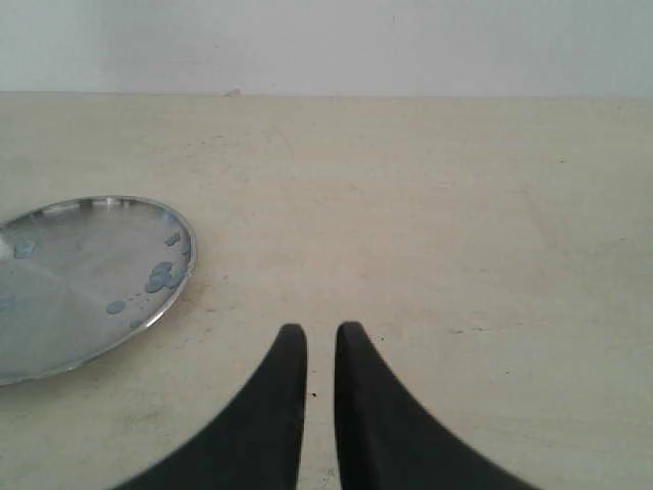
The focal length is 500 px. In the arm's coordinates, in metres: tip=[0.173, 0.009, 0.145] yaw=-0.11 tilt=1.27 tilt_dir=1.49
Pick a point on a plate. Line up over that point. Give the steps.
Plate: at (87, 281)
Spot straight below the gripper: below the picture
Error right in the picture ≈ -0.193 m
Error up in the picture ≈ 0.209 m
Picture right, in the arm's axes = (cos(yaw), sin(yaw)) = (cos(-0.11), sin(-0.11)) = (0.994, -0.110)
Picture up, in the arm's axes = (-sin(yaw), cos(yaw)) = (0.110, 0.994)
Move = error right × picture right + error up × picture up = -0.193 × (0.994, -0.110) + 0.209 × (0.110, 0.994) = (-0.169, 0.229) m
Goal = tip + move = (0.173, 0.009) + (-0.169, 0.229) = (0.004, 0.238) m
Length of the move = √((-0.169)² + 0.229²) = 0.285 m
Lined up before the move (within 0.02 m)? 0.285 ≥ 0.02, so no
